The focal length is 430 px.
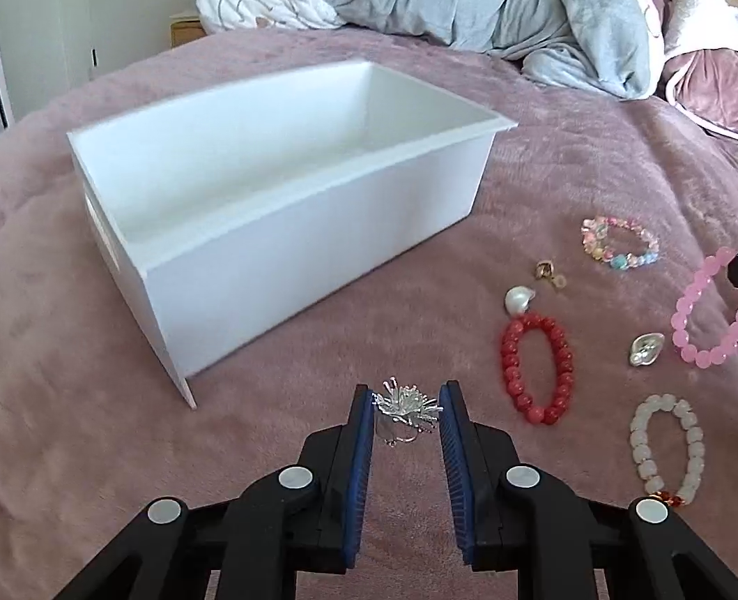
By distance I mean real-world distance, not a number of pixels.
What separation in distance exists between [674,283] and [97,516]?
0.424 meters

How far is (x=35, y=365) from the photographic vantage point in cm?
20.7

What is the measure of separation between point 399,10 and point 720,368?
914 millimetres

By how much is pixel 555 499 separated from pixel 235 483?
6.31 inches

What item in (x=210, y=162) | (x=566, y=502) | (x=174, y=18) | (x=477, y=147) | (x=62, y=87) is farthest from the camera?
(x=62, y=87)

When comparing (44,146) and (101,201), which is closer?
(101,201)

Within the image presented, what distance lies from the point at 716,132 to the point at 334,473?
3.755 ft

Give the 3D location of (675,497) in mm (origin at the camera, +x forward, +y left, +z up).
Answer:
(167, -161, -108)

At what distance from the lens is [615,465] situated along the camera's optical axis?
0.634 feet

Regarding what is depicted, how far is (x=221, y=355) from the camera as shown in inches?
9.30

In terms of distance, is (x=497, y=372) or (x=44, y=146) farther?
(x=44, y=146)

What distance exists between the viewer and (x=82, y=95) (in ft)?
1.456

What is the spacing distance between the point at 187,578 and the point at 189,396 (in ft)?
0.526

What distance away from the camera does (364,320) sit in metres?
0.262

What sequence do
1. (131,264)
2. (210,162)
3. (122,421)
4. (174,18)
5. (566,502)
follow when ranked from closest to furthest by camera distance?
(566,502), (131,264), (122,421), (210,162), (174,18)

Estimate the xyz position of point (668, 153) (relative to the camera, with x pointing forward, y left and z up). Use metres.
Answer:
(0.477, -0.426, 0.210)

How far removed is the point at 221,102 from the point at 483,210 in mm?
239

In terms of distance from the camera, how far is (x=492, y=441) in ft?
0.295

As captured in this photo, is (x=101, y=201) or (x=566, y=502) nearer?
(x=566, y=502)

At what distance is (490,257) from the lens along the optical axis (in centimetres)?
31.5

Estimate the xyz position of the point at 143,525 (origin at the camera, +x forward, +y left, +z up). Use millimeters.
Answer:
(63, 42, -41)

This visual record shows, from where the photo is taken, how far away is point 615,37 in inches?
23.47

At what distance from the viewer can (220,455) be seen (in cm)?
19.3
